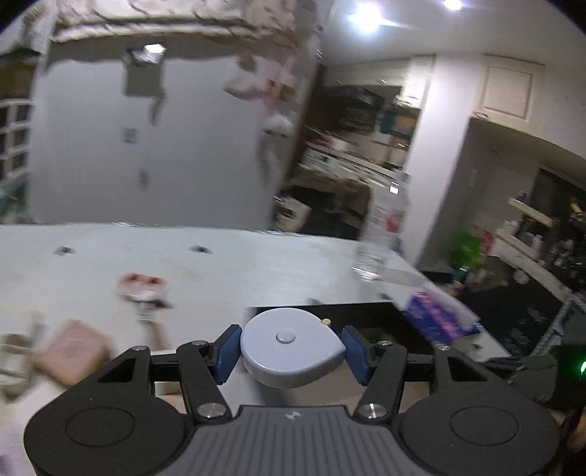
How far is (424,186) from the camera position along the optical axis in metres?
1.649

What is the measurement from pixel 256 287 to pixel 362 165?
84.24 inches

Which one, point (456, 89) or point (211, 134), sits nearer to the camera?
point (211, 134)

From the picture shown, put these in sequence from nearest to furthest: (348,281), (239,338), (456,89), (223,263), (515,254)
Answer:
(239,338) < (223,263) < (348,281) < (515,254) < (456,89)

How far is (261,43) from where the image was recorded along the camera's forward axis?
776 millimetres

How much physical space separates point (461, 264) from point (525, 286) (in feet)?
1.856

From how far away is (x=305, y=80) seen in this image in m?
0.949

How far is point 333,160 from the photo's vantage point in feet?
8.549

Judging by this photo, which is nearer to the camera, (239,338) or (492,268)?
(239,338)

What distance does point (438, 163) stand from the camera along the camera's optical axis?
1528 mm

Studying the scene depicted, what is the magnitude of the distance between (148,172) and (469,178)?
187.8 centimetres

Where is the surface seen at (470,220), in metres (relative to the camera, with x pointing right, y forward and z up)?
(1.338, 1.719, 0.350)

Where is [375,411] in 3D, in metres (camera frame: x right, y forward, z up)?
(0.021, 0.060, -0.036)

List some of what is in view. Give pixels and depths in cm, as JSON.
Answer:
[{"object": "counter", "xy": [227, 271], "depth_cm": 43.8}]

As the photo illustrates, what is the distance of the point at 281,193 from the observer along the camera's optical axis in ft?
3.901

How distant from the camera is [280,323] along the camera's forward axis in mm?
136

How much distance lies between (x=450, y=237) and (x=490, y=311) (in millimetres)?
638

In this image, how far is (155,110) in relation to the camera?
80.1cm
